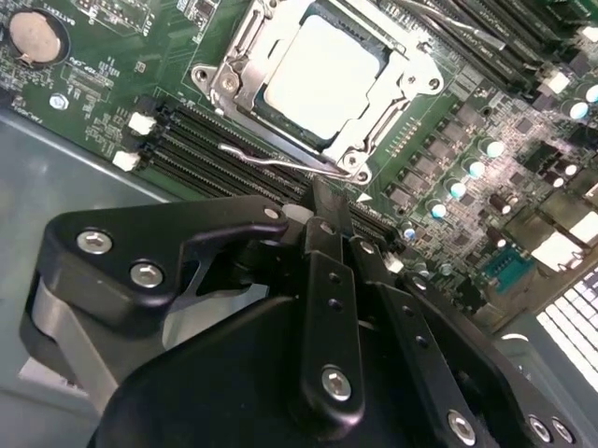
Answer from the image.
Which is closer: the spot at pixel column 552, row 418, the spot at pixel column 170, row 41?
the spot at pixel column 552, row 418
Pick the nearer of the spot at pixel column 327, row 296 and the spot at pixel column 504, row 289.
the spot at pixel column 327, row 296
Looking at this photo, is the spot at pixel column 540, row 431 or the spot at pixel column 454, row 181 farther from where the picture was taken?
the spot at pixel column 454, row 181
how far apart the spot at pixel column 425, row 405 and the spot at pixel column 552, row 418
4.1 cm
